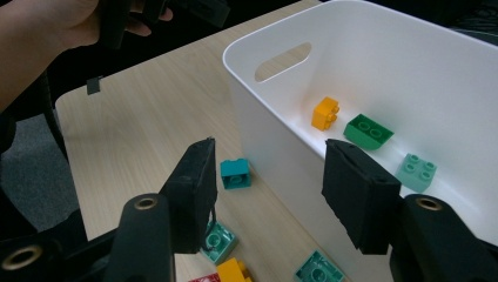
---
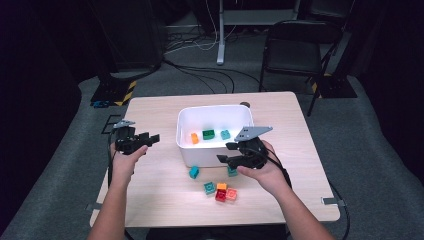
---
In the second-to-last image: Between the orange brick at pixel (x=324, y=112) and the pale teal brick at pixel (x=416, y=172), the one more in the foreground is the pale teal brick.
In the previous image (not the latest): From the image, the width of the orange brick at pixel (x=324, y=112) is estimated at 3.4 cm.
